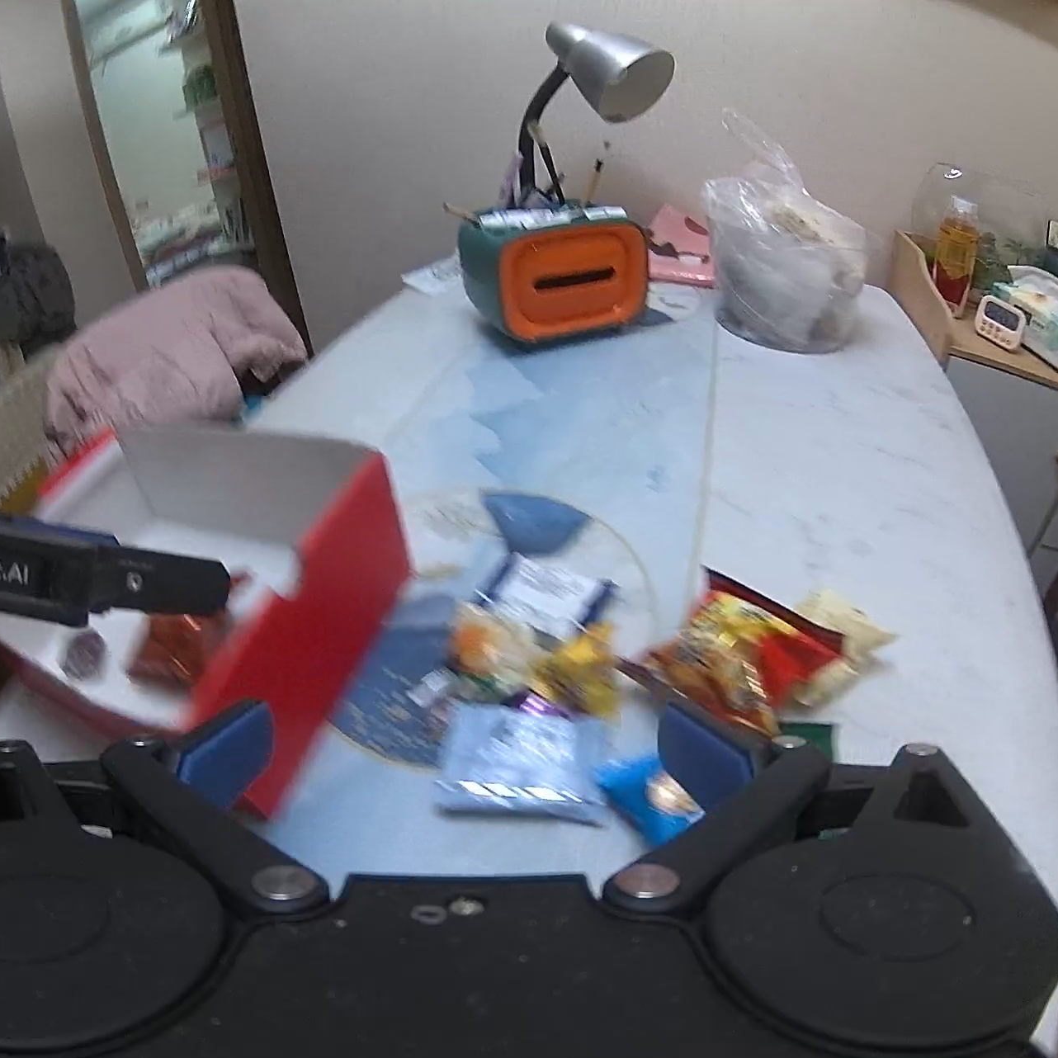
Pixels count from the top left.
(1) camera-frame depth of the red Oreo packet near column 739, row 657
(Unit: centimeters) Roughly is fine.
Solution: Depth: 29 cm.
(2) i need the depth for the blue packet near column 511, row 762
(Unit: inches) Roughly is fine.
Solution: I'd estimate 12 in.
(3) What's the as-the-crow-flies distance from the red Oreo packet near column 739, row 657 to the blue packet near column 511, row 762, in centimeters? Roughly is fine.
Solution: I get 13 cm.
